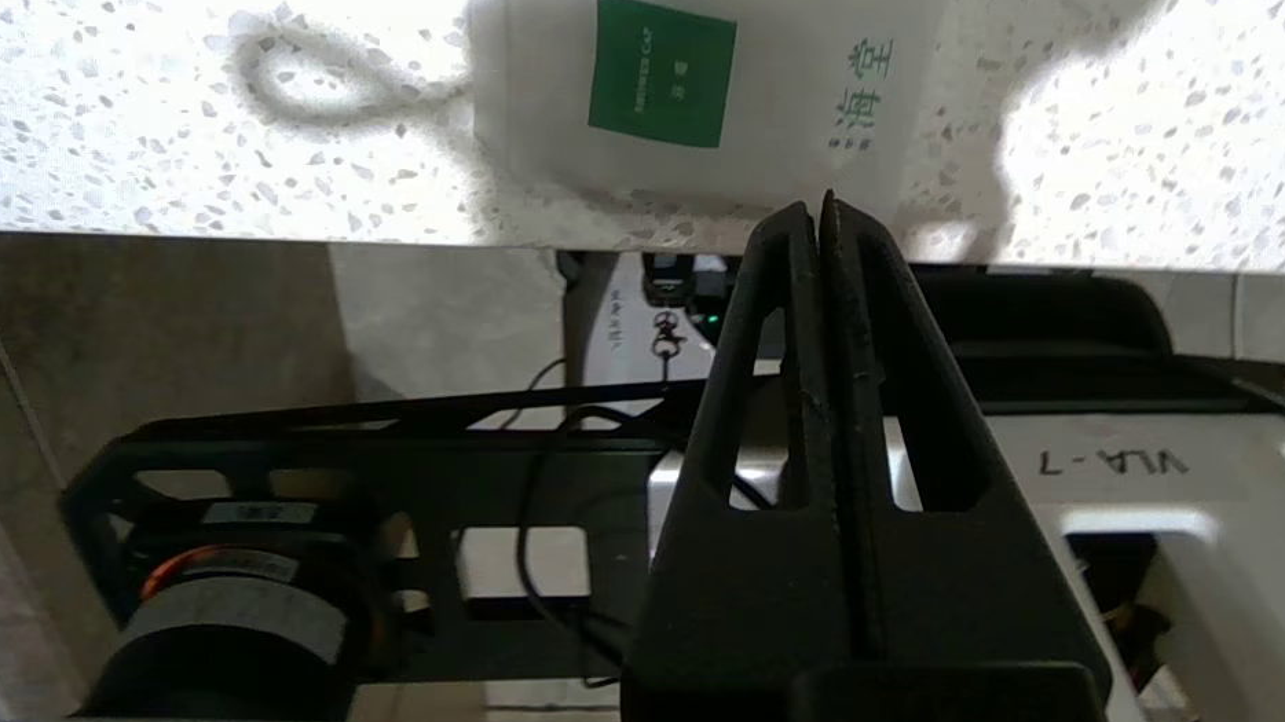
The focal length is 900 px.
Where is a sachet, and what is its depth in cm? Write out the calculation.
Location: (710, 68)
Endpoints: (471, 15), (924, 84)
Apparent size = √((924 − 471)² + (84 − 15)²) = 458 px
Real size ≈ 9.6 cm
Depth = focal length × real size / apparent size = 900 × 9.6 / 458 = 18.9 cm
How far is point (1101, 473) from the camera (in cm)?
35.5
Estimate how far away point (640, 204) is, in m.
0.216
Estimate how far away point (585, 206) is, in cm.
21.7
